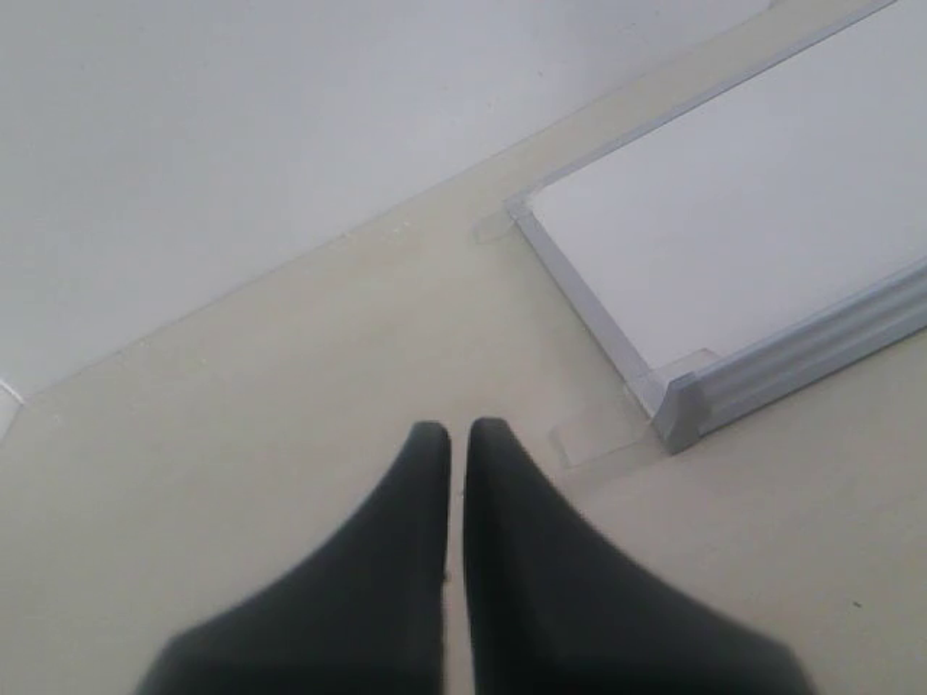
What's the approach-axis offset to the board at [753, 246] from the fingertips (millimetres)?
Looks like 280 millimetres.
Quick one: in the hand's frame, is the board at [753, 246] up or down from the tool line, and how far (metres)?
It's 0.03 metres down.
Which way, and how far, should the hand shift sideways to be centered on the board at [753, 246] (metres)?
Maybe 0.16 metres right.
